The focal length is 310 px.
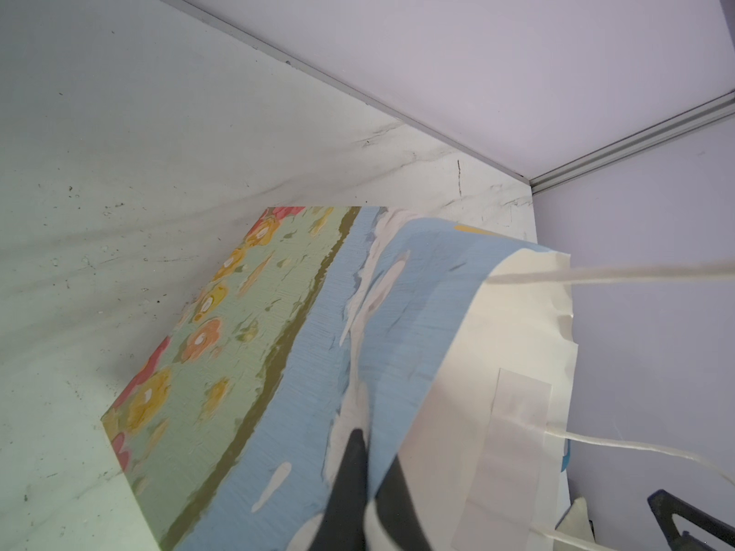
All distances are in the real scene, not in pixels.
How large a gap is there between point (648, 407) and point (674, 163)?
0.45 m

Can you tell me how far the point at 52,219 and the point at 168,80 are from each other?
173 mm

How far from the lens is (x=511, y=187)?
0.71 metres

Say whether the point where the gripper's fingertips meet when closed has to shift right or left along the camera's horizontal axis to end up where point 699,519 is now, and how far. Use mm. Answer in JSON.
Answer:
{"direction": "right", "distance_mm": 251}

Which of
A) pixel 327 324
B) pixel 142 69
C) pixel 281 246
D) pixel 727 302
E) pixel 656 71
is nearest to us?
pixel 327 324

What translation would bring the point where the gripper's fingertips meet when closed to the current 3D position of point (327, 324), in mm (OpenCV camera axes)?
(-21, -27, 56)

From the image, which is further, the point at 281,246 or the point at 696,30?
the point at 696,30

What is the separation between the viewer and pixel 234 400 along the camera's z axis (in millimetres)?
158

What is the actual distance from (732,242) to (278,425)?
0.79 m

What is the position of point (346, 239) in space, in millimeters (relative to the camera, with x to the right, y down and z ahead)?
(-13, -21, 191)

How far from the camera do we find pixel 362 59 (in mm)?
451

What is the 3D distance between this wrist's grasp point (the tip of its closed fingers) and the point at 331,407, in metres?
0.03

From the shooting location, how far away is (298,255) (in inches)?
8.59

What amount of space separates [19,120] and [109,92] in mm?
73

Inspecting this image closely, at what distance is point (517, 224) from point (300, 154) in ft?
1.70

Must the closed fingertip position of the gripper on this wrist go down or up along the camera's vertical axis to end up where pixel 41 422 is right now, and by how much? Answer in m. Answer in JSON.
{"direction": "down", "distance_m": 0.056}

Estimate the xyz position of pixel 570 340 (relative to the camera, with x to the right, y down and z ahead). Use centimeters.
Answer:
(14.4, 4.3, 21.7)

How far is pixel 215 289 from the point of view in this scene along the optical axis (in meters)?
0.26

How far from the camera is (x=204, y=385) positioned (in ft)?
0.60

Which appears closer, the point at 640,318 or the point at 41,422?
the point at 41,422

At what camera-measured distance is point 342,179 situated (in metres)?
0.44

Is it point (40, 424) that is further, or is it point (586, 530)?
point (586, 530)

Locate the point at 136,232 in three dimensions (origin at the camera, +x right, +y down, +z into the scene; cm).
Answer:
(-21.8, -3.9, 29.5)

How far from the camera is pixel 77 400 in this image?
10.08 inches

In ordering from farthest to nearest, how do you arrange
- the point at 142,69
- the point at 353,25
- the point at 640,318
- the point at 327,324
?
the point at 640,318 > the point at 353,25 > the point at 142,69 > the point at 327,324

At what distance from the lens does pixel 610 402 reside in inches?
25.70

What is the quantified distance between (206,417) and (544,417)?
225 mm
